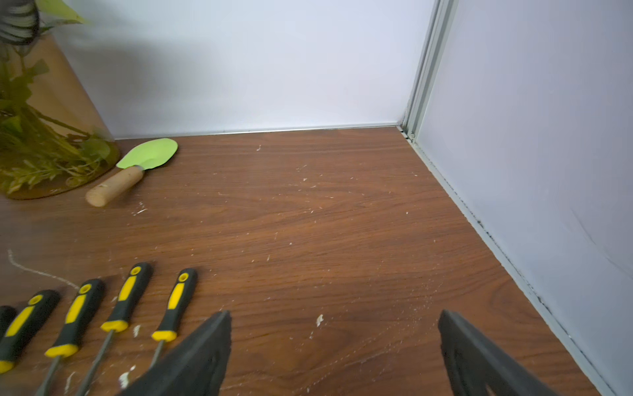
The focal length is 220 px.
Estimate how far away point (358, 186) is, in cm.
37.8
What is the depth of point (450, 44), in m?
0.399
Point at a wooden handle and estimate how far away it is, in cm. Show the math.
Location: (106, 191)
Endpoints: (89, 203), (140, 167)
Span in pixels = sqrt((140 - 89)^2 + (203 - 167)^2) = 62 px
Real span: about 8.7 cm
Depth = focal length * real span / span in pixels = 220 * 8.7 / 62 = 30.9 cm
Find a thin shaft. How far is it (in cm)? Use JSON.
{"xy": [86, 382], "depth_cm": 18.2}
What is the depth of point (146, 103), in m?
0.435
